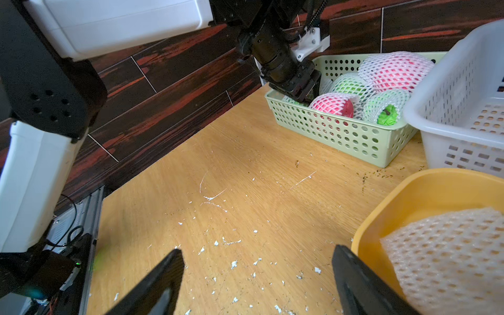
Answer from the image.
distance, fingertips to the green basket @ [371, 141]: 253 millimeters
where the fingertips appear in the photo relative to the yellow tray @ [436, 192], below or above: below
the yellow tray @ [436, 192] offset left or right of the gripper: 197 millimeters to the right
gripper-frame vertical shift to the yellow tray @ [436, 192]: 31 millimeters down
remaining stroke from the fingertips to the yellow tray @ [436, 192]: 95 millimeters
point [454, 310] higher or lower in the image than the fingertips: lower
